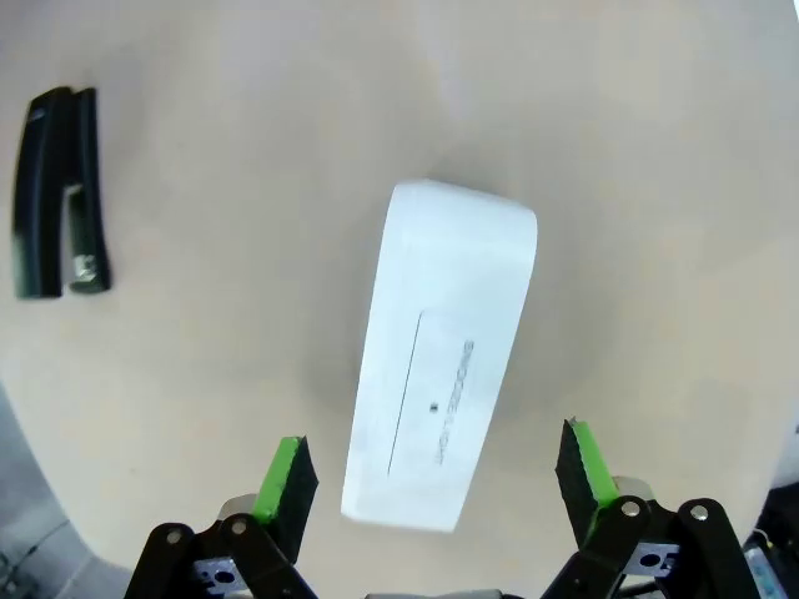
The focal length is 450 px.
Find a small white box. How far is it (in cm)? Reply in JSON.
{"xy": [442, 356], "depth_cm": 14.2}
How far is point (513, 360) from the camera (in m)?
0.220
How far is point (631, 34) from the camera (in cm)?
16.1
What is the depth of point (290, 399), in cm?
24.1
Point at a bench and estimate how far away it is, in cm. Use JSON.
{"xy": [250, 151], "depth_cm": 19.9}
